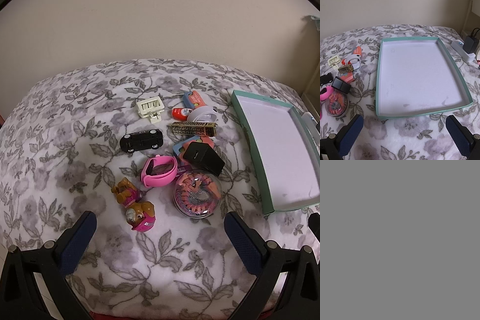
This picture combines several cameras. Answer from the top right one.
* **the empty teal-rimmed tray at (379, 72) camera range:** 27 cm.
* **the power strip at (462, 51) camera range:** 32 cm.
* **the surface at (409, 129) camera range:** 19 cm.
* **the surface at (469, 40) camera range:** 27 cm.
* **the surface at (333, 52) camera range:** 39 cm.
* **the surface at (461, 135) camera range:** 6 cm.
